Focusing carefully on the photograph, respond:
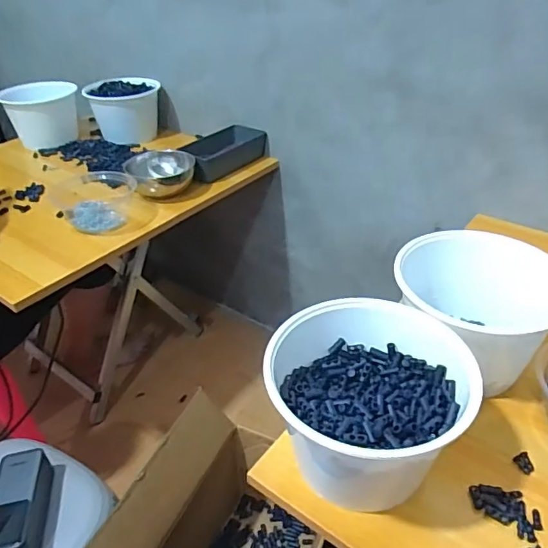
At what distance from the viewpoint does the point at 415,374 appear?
1.474 ft

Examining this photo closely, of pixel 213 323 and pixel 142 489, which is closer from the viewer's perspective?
pixel 142 489

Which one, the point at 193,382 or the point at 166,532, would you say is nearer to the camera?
the point at 166,532

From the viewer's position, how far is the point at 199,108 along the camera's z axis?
1137mm

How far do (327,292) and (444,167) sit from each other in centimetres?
44.1

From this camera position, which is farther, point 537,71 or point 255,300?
point 255,300

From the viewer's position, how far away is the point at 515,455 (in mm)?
456

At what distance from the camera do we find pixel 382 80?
32.38 inches

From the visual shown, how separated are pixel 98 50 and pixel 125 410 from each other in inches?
35.11

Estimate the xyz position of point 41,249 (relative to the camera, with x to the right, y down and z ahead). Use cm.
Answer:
(-36.9, -3.8, 78.9)

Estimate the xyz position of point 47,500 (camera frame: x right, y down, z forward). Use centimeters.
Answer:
(-29.3, 29.3, 64.2)

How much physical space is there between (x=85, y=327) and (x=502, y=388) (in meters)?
0.92

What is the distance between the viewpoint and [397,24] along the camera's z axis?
771 mm

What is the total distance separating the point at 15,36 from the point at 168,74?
56.8 cm

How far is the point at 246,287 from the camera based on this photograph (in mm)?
1319

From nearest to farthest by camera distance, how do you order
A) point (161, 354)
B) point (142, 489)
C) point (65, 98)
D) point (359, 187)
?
1. point (142, 489)
2. point (359, 187)
3. point (65, 98)
4. point (161, 354)

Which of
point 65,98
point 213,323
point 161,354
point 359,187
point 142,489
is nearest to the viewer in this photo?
point 142,489

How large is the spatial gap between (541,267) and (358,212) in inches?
19.83

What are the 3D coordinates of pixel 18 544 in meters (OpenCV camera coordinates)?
(-0.290, 0.306, 0.563)

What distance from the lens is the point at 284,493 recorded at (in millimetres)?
439

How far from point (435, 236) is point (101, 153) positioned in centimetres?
81.1

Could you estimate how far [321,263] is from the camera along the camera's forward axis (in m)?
1.15

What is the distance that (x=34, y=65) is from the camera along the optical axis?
1360mm
